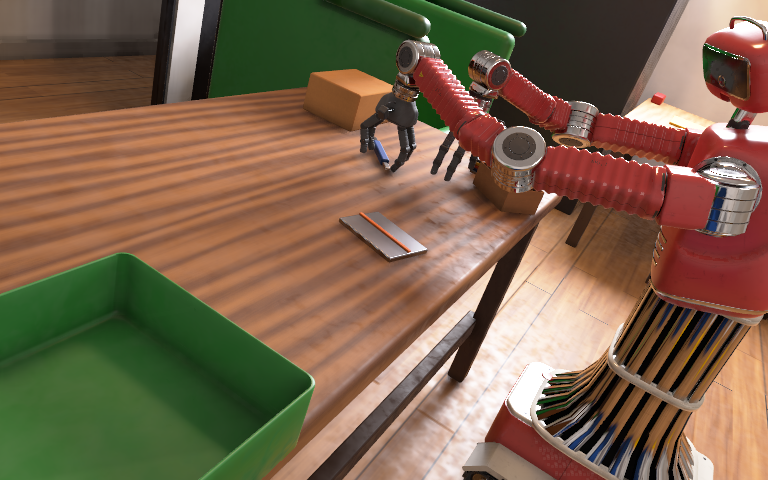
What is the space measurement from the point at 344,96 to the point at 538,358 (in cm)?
122.2

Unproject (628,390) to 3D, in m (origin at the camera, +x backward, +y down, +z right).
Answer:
(-1.356, 0.345, 0.561)

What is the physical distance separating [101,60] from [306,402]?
356.7 centimetres

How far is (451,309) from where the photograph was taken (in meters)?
2.262

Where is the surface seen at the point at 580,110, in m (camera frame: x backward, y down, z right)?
(-1.455, -0.319, 0.484)

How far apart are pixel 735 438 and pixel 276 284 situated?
1.955 meters

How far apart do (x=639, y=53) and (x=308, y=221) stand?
270.8 centimetres

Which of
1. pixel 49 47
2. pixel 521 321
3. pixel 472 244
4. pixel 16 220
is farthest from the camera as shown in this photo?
pixel 49 47

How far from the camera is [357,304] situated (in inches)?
34.13

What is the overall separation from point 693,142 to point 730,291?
43.0 cm

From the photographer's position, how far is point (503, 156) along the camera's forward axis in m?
1.079

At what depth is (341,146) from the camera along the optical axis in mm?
1412

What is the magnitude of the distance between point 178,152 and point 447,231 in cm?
54.1

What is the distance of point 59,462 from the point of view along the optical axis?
51.9 centimetres

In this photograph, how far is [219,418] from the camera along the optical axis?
610 mm

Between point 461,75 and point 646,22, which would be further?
point 646,22

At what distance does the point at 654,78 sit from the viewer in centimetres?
377.2

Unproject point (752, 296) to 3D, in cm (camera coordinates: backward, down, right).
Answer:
(-112.3, 10.7, 70.0)

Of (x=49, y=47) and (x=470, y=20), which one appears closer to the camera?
(x=470, y=20)

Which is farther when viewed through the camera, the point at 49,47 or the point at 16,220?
the point at 49,47

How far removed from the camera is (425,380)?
4.973ft

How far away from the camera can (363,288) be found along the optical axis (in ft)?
2.980

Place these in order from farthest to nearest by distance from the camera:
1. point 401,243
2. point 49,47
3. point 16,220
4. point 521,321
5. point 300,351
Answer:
point 49,47
point 521,321
point 401,243
point 16,220
point 300,351
